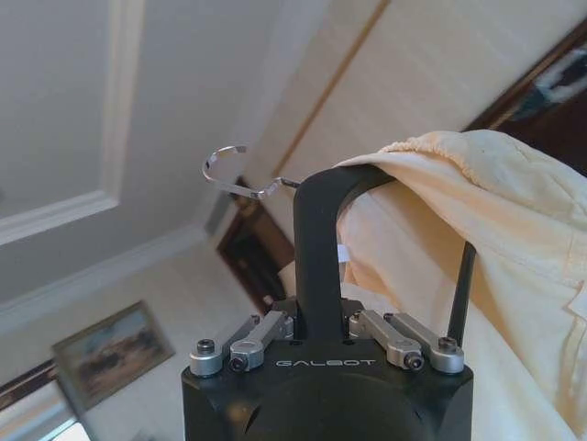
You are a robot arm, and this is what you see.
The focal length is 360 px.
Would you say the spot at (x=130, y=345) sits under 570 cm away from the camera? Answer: Yes
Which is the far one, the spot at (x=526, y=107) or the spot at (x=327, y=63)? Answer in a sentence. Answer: Seen from the camera, of the spot at (x=526, y=107) and the spot at (x=327, y=63) the further one is the spot at (x=327, y=63).
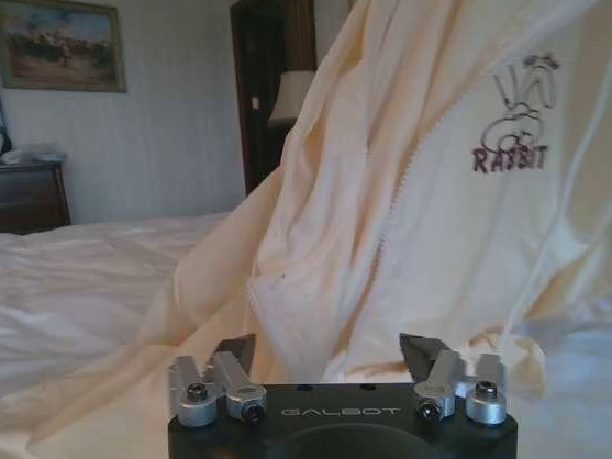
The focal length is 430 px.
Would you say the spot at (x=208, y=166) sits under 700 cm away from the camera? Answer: Yes
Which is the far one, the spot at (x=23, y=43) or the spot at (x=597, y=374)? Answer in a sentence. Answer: Seen from the camera, of the spot at (x=23, y=43) and the spot at (x=597, y=374) the further one is the spot at (x=23, y=43).
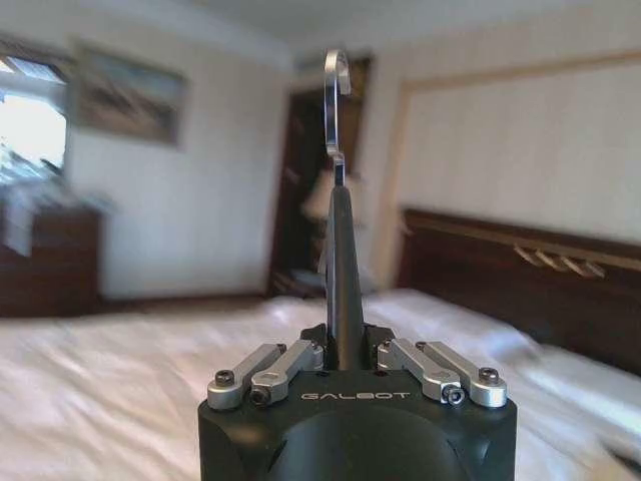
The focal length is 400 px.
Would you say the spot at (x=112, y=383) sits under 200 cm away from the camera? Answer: Yes
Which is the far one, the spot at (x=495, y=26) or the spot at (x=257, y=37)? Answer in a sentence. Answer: Seen from the camera, of the spot at (x=495, y=26) and the spot at (x=257, y=37) the further one is the spot at (x=257, y=37).
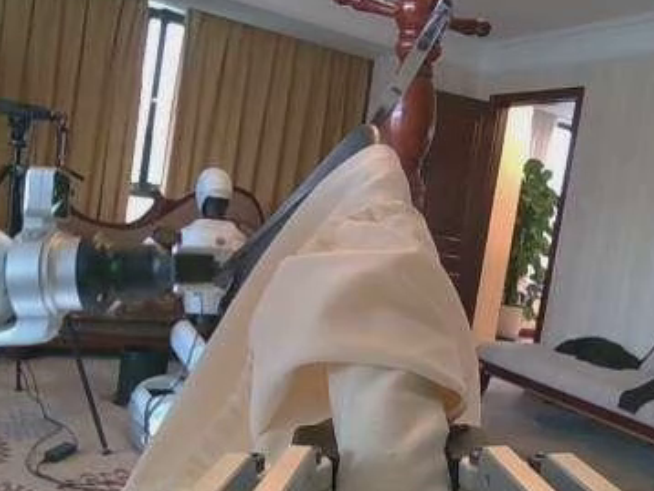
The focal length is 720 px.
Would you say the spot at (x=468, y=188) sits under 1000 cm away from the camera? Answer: Yes
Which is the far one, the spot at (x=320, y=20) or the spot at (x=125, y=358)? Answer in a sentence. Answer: Seen from the camera, of the spot at (x=320, y=20) and the spot at (x=125, y=358) the further one is the spot at (x=320, y=20).
